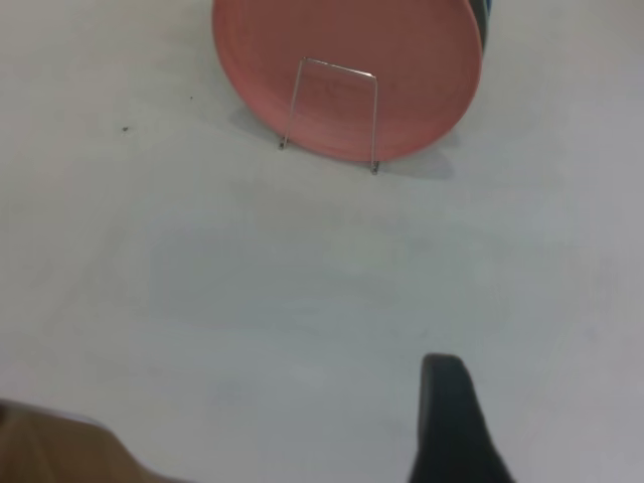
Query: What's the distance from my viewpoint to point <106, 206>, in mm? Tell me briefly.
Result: Point <106, 206> sits 502 mm from the camera.
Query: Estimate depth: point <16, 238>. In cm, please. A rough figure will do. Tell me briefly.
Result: Point <16, 238> lies at roughly 48 cm from the camera.
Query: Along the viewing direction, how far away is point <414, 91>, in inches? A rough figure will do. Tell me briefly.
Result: Point <414, 91> sits 19 in from the camera.
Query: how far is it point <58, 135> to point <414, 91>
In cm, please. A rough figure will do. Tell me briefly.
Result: A straight line from point <58, 135> to point <414, 91> would be 31 cm long.
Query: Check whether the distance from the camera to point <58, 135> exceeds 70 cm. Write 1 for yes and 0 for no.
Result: 0
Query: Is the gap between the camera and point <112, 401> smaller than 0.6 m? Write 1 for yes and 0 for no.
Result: 1
